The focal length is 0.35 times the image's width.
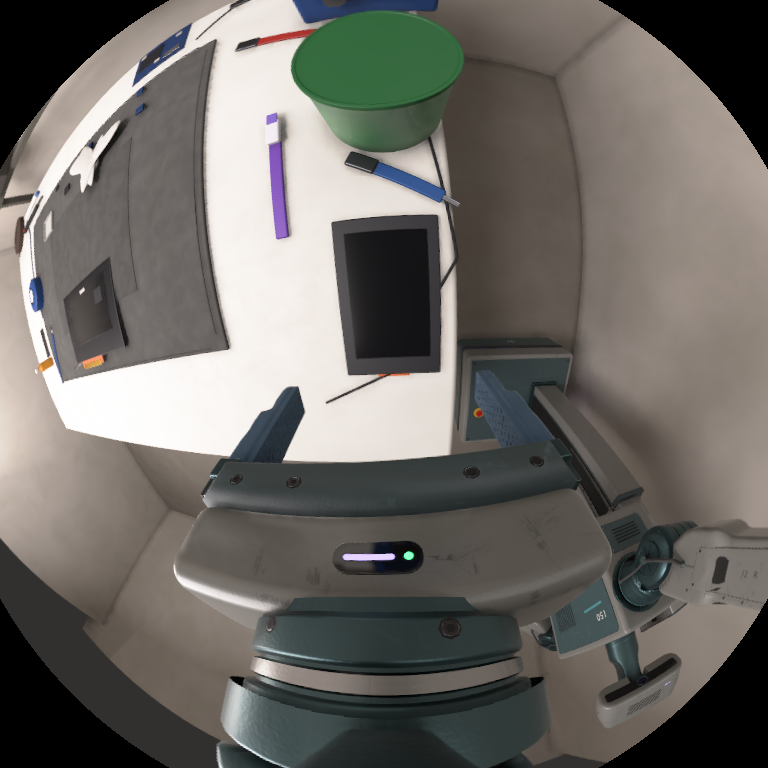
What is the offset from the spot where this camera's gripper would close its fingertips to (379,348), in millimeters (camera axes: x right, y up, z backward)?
(-10, 70, -319)

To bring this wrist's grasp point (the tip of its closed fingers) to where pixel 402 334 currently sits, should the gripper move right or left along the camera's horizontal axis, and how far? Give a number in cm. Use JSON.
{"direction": "right", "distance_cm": 3.1}

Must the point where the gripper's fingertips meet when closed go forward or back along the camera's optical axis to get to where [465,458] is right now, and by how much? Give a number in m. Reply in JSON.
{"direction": "back", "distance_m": 0.091}

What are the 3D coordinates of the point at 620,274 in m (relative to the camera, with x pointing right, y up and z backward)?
(0.996, 0.461, -0.732)

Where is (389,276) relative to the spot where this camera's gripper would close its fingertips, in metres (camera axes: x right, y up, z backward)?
(0.007, 0.187, -0.259)

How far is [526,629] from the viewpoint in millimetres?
446

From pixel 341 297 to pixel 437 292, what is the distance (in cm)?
16.7

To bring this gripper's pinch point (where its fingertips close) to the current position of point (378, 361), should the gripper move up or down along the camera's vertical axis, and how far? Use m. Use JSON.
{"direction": "up", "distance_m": 0.047}

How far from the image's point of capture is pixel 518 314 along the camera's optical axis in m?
1.15

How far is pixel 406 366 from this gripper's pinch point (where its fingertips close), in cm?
33.8

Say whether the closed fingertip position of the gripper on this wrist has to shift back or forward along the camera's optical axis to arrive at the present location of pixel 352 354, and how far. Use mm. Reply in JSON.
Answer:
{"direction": "forward", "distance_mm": 329}

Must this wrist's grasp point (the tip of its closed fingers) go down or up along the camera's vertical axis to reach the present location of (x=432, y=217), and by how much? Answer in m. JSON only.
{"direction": "up", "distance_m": 0.279}

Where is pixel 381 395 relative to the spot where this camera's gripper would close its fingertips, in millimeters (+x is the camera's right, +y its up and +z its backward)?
(-7, -18, -372)

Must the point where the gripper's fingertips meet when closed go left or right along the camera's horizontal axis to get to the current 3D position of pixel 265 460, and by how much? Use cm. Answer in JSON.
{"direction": "left", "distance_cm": 5.6}

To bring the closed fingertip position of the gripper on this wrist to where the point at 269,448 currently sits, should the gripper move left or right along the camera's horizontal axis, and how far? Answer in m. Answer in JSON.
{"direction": "left", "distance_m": 0.056}

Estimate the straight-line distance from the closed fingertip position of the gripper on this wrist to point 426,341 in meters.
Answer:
0.33

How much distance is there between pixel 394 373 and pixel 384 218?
0.929 ft

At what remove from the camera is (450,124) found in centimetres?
75.4

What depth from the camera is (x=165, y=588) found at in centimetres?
141.8

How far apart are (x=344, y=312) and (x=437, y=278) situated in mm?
173
